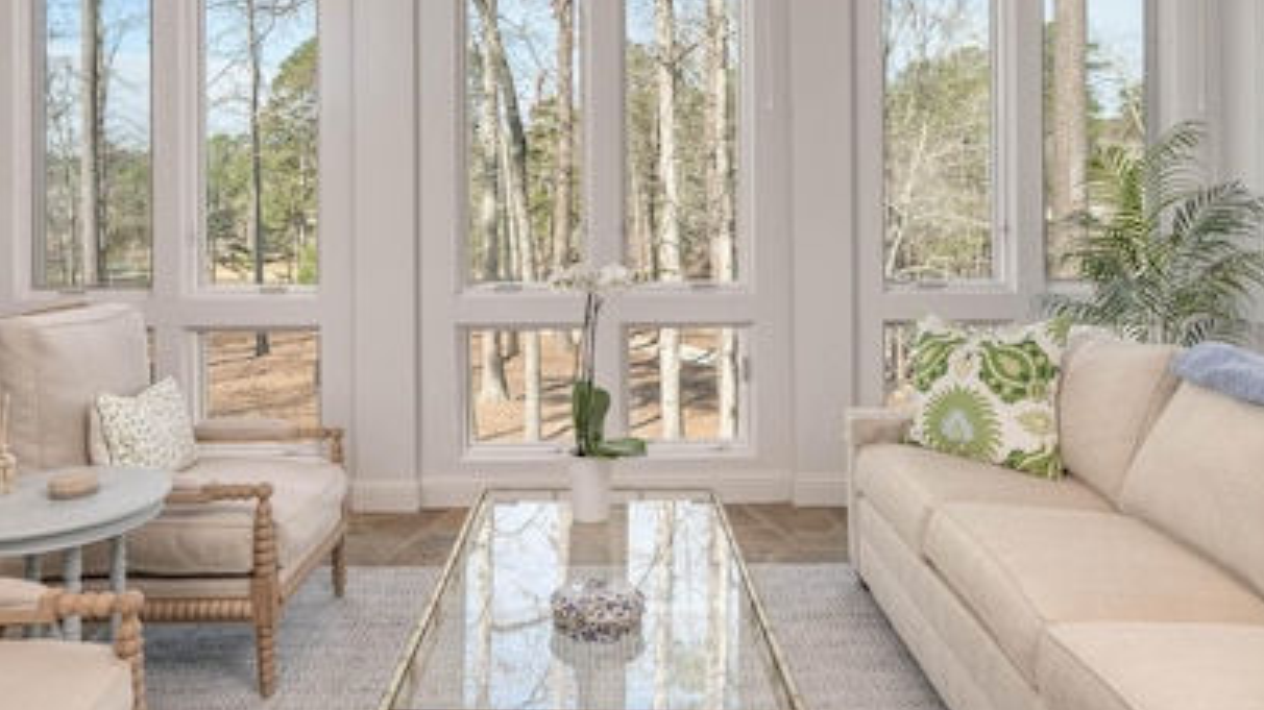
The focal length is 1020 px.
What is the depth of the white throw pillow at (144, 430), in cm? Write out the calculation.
Opposite edges: (91, 425), (193, 425)
True span ≈ 28.4 cm
Span in the image = 193 − 91 = 102 px
Depth = focal length × true span / span in the image = 1020 × 28.4 / 102 = 284.0 cm
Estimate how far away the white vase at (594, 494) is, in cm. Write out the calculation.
Opposite edges: (591, 456), (591, 525)
True span ≈ 17.7 cm
Span in the image = 525 − 456 = 69 px
Depth = focal length × true span / span in the image = 1020 × 17.7 / 69 = 261.7 cm
